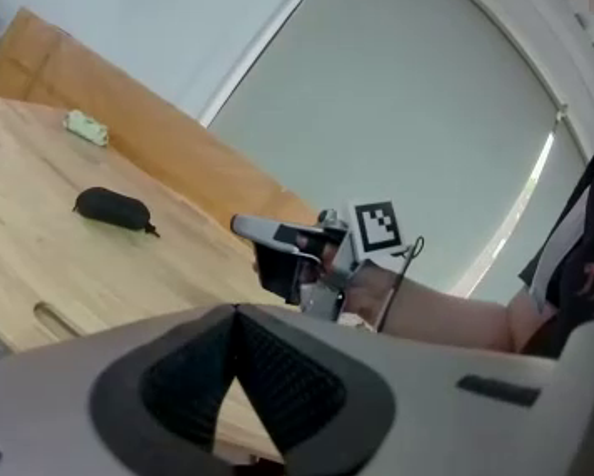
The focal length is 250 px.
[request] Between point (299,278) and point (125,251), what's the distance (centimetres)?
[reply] Somewhere around 34.9 centimetres.
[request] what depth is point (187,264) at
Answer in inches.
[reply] Point (187,264) sits about 22.2 inches away.
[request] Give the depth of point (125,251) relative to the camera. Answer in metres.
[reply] Maybe 0.424 metres.
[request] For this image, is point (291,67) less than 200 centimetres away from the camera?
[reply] yes
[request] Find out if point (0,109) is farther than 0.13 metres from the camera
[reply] yes
